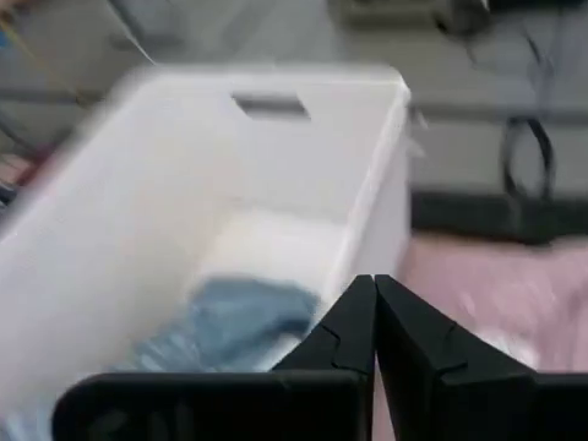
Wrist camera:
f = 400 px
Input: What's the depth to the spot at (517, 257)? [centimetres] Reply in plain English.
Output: The spot at (517, 257) has a depth from the camera of 37.7 centimetres.
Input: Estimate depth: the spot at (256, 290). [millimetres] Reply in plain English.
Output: Looking through the camera, the spot at (256, 290) is about 424 millimetres away.
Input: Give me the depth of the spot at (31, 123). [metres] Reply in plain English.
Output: The spot at (31, 123) appears at a camera distance of 2.893 metres.
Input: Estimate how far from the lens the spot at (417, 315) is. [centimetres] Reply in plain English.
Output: The depth of the spot at (417, 315) is 7.5 centimetres.
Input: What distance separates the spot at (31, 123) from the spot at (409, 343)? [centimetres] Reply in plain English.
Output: The 3D distance between the spot at (31, 123) and the spot at (409, 343) comes to 343.1 centimetres.
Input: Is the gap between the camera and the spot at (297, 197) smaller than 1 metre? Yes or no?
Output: Yes
